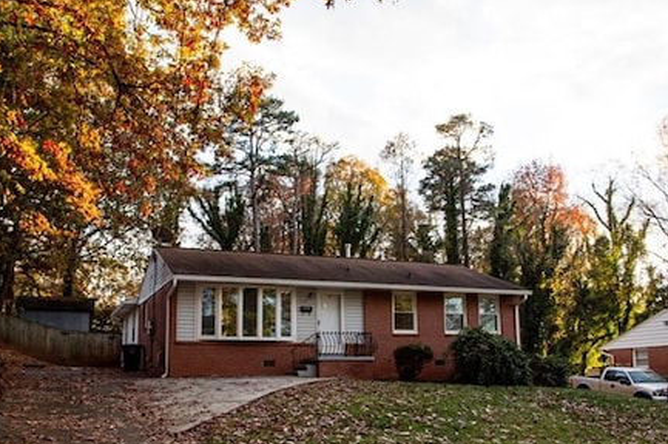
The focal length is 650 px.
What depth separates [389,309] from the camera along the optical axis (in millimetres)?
23753

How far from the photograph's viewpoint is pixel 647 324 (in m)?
33.4

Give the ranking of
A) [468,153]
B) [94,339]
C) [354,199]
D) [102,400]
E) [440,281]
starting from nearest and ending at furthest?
[102,400] < [440,281] < [94,339] < [354,199] < [468,153]

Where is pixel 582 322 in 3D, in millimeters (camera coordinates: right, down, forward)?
(13927, 5677, 36483)

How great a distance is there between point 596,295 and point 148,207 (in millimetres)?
30270

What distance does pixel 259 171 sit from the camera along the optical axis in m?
41.9

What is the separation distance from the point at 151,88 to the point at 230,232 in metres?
24.2

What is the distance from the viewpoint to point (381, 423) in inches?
496

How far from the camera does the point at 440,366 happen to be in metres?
23.4

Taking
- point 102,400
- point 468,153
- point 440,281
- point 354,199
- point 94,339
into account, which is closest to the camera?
point 102,400

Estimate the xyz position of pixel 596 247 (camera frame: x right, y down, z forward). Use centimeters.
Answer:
(1526, 150, 3805)

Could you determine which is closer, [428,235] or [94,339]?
[94,339]

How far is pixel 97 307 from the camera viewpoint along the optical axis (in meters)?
43.7

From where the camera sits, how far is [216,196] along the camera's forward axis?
125 feet

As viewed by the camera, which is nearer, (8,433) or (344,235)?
(8,433)

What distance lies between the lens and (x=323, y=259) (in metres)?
26.7

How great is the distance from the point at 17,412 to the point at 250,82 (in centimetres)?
765

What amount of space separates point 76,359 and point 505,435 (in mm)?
23870

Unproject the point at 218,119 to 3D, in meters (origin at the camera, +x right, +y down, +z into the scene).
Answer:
(-2.09, -1.85, 11.95)

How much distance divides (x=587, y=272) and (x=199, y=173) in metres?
30.5

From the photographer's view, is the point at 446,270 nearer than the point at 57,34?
No

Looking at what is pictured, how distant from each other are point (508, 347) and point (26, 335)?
2173cm

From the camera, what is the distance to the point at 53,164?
43.7ft
